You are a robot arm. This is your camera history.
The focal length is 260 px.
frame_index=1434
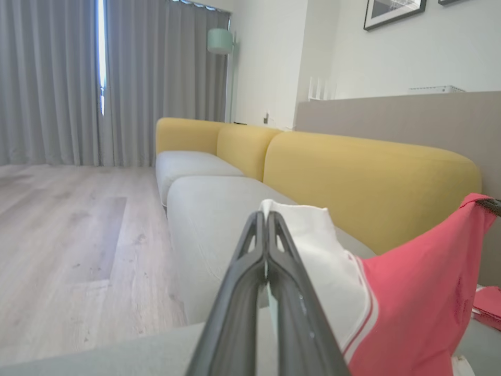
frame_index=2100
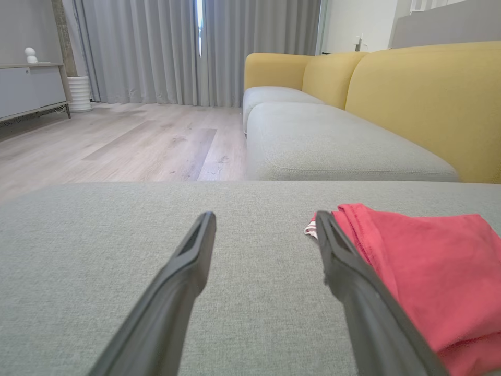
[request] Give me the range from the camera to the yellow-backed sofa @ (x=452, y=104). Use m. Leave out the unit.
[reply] 0.74
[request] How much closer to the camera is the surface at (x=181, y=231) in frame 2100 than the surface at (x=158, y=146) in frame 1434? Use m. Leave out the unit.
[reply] 2.38
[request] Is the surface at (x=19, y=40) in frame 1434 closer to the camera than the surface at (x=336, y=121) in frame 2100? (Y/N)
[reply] N
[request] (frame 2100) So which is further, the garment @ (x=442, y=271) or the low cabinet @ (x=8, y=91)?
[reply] low cabinet
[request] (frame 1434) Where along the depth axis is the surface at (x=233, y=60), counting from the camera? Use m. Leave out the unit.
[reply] 3.28
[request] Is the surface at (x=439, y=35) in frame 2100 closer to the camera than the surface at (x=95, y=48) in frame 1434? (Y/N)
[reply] Y
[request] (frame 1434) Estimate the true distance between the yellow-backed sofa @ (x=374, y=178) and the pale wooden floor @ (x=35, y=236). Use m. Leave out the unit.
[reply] 1.69
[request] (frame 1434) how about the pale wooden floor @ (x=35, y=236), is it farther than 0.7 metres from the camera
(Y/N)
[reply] Y
